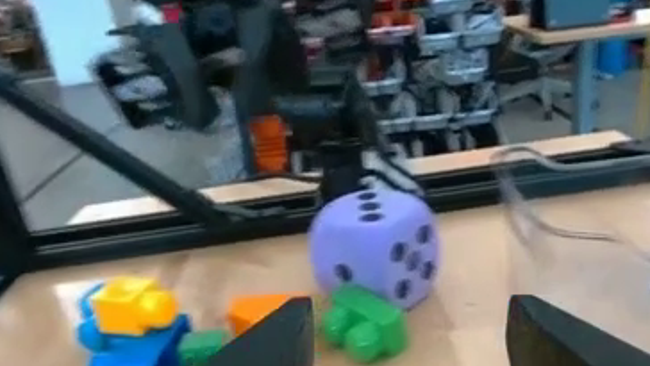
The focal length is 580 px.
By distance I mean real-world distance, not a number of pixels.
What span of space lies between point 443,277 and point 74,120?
1.277 ft

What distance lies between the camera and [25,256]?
623mm

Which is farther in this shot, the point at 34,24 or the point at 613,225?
the point at 34,24

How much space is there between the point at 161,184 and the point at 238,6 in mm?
271

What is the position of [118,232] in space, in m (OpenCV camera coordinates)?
(-0.231, 0.057, 0.656)

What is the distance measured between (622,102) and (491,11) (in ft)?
5.726

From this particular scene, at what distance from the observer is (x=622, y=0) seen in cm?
212.4

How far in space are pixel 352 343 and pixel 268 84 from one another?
0.184 metres

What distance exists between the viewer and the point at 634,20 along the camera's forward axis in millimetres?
2007

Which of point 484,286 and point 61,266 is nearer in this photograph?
point 484,286

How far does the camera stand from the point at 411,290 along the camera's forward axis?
45.2 centimetres

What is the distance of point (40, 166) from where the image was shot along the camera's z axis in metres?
3.842

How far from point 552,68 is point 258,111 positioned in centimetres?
407.5

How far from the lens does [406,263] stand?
44.1 cm

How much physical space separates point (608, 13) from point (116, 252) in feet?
6.627

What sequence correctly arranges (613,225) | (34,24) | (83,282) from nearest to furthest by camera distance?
(613,225)
(83,282)
(34,24)

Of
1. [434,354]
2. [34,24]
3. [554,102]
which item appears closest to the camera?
[434,354]

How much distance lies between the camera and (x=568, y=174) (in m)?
0.621

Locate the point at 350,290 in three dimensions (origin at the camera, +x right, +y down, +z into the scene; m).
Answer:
(0.020, 0.082, 0.437)

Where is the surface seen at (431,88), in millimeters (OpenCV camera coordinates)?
(408, -358, 2210)

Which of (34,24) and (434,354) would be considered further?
(34,24)

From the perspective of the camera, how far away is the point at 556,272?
1.124 feet

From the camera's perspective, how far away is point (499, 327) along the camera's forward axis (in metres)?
0.418
